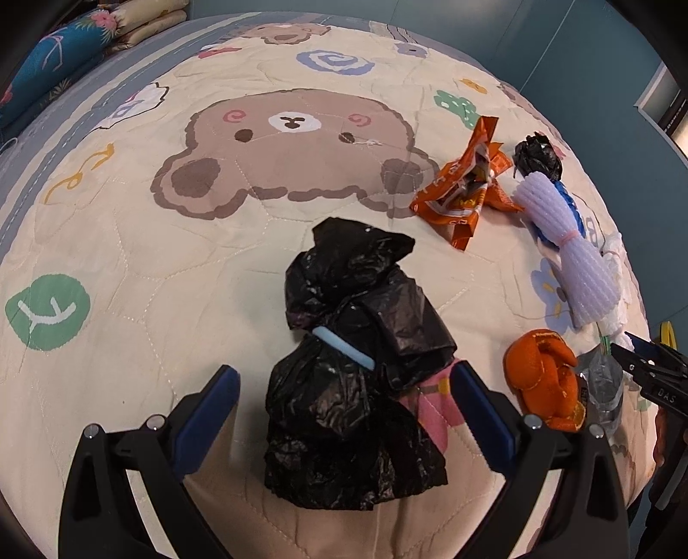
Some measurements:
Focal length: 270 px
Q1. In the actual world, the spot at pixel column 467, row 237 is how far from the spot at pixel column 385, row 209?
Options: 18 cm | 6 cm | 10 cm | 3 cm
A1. 6 cm

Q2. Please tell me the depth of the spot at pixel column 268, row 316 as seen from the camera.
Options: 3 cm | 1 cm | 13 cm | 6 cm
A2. 13 cm

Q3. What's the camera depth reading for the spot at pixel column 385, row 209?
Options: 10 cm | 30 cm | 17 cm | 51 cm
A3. 17 cm

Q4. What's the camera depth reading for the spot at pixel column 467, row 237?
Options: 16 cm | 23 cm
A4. 16 cm

